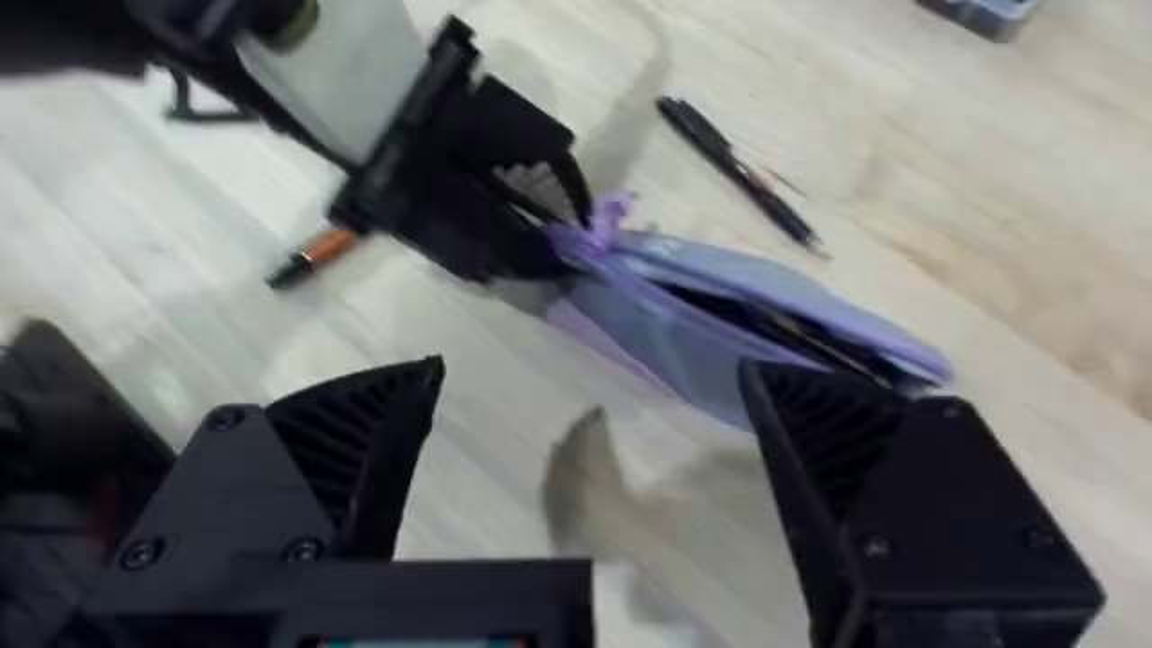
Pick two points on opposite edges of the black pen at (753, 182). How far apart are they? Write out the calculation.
Actual size: about 13.1 cm
Opposite edges: (663, 98), (819, 244)
Apparent size = sqrt((819 - 663)^2 + (244 - 98)^2) = 214 px
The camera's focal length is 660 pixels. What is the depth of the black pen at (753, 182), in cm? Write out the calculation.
Depth = focal length * actual size / apparent size = 660 * 13.1 / 214 = 40.4 cm
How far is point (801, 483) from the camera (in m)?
0.13
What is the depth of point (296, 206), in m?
0.46
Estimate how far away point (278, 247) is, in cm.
45.3
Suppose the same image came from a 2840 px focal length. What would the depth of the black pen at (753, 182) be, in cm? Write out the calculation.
Depth = focal length * actual size / apparent size = 2840 * 13.1 / 214 = 173.9 cm
